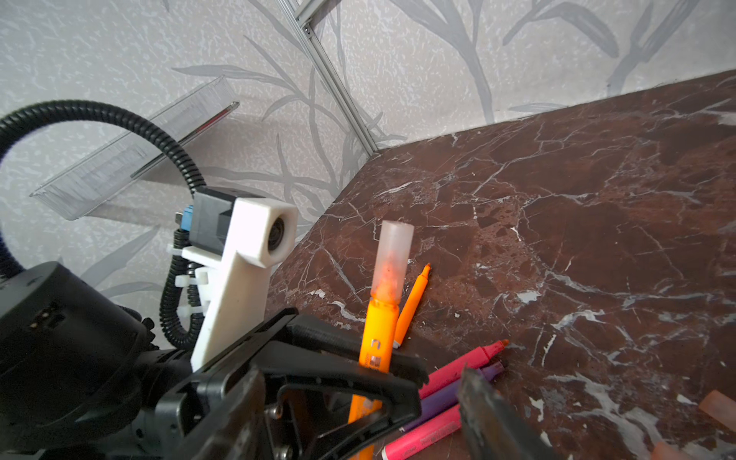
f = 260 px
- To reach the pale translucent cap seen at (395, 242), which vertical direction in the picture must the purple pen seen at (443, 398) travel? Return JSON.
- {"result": "up"}
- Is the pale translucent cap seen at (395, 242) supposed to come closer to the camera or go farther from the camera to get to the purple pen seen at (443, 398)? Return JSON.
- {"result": "farther"}
